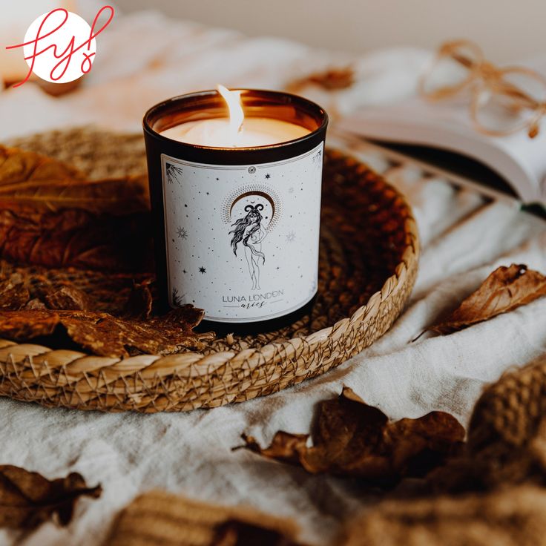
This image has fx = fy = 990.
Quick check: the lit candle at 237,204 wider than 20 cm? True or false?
False.

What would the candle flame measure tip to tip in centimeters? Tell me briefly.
About 2.6 cm, I think.

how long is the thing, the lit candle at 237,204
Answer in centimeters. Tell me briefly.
around 10.0 cm

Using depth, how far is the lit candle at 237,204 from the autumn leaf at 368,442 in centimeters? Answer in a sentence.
It comes to 10.8 cm.

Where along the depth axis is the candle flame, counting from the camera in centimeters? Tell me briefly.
43.6 cm or so.

